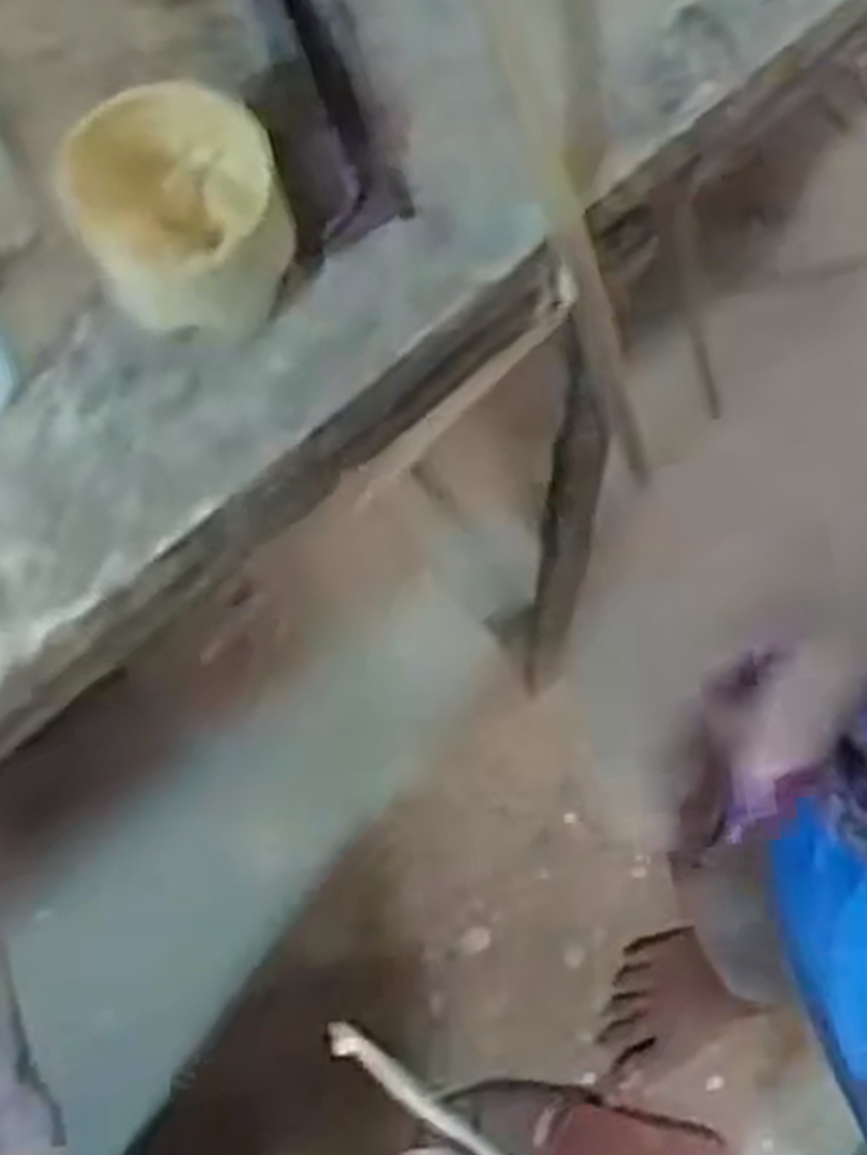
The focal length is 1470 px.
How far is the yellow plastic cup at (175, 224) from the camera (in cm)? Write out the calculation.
Edge pixels: (173, 80), (173, 336)
Real size ≈ 7.3 cm
Apparent size = 336 − 80 = 256 px
Depth = focal length × real size / apparent size = 1470 × 7.3 / 256 = 41.9 cm
